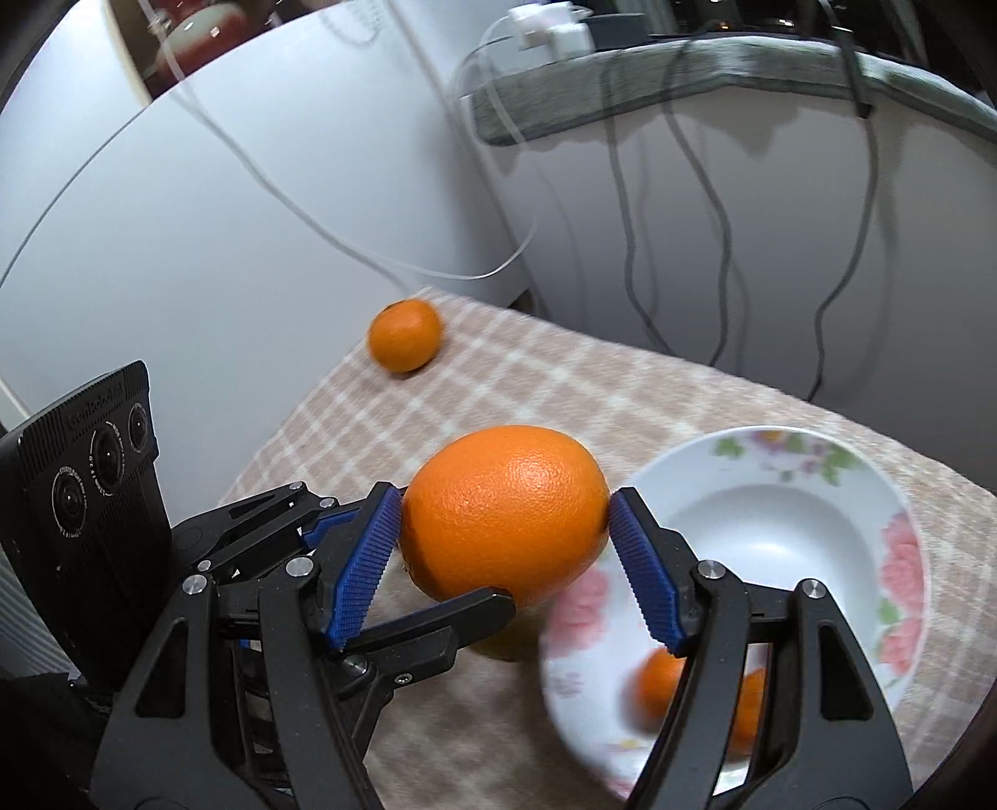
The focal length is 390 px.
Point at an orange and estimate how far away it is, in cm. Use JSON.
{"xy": [406, 330], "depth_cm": 31.9}
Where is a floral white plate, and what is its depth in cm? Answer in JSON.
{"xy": [784, 505], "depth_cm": 14.0}
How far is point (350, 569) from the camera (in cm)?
7.5
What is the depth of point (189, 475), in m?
0.325
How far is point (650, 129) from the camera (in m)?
0.271
